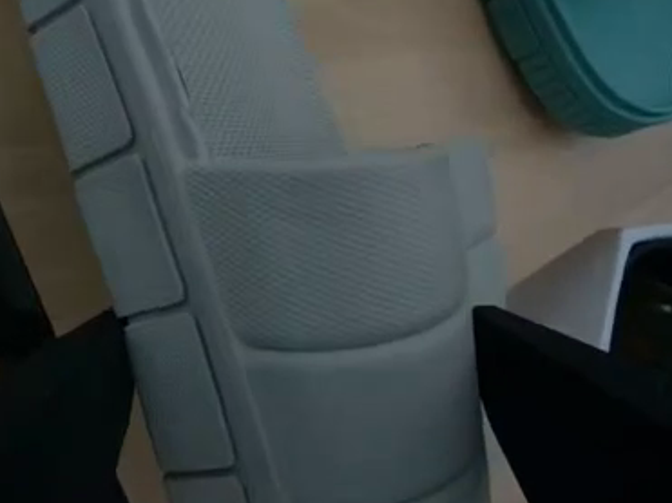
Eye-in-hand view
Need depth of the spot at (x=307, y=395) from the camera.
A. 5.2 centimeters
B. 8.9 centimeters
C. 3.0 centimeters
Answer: B. 8.9 centimeters
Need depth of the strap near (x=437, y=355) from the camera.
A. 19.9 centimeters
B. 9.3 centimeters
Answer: B. 9.3 centimeters
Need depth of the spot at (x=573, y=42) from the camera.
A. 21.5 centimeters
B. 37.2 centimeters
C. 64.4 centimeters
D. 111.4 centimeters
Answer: A. 21.5 centimeters
